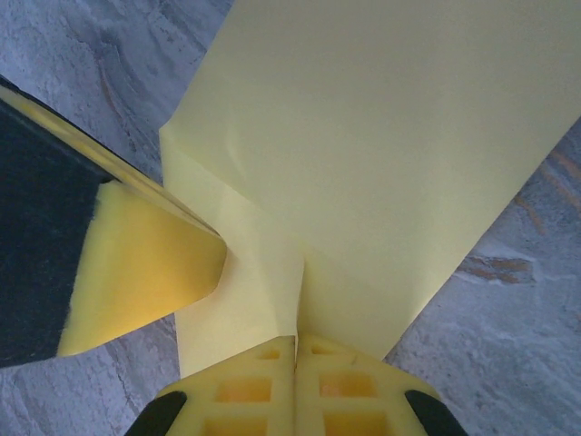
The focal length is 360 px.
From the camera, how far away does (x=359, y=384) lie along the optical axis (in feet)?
0.23

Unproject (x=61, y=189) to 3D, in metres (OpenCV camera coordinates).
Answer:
(-0.041, -0.005, 0.063)

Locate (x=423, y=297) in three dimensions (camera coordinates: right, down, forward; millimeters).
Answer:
(31, 19, 84)

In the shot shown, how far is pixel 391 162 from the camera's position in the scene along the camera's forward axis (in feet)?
0.29

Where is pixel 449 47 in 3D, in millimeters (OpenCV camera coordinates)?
(38, -41, 84)

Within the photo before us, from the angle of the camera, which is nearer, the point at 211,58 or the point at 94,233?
the point at 94,233

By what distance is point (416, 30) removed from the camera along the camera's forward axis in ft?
0.29

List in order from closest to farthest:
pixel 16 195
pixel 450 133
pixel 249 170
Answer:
pixel 16 195, pixel 450 133, pixel 249 170

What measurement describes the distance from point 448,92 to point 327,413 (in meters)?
0.07

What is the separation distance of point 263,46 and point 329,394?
9.5 centimetres

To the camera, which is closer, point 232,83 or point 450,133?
point 450,133

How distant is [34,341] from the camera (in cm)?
6.5

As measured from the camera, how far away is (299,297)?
0.10 metres

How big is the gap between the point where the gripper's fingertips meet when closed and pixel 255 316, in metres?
0.02

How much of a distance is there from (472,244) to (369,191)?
2.7 centimetres

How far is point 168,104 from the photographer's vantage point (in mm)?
121

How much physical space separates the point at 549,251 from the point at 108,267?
0.09m

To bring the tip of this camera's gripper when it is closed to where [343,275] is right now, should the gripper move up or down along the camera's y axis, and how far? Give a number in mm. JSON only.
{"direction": "up", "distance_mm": 21}

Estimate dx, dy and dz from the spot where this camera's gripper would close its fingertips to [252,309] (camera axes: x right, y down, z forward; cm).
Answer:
(-1.2, -0.9, 0.9)

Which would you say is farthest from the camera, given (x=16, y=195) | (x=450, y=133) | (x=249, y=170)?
(x=249, y=170)

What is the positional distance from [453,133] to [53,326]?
0.09 m

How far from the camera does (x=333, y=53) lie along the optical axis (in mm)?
96

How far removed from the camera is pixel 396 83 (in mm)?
89

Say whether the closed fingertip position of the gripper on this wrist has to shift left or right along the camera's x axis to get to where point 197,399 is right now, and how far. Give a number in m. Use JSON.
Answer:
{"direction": "left", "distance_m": 0.018}

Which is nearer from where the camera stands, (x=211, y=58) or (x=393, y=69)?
(x=393, y=69)

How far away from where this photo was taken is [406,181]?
0.09 metres
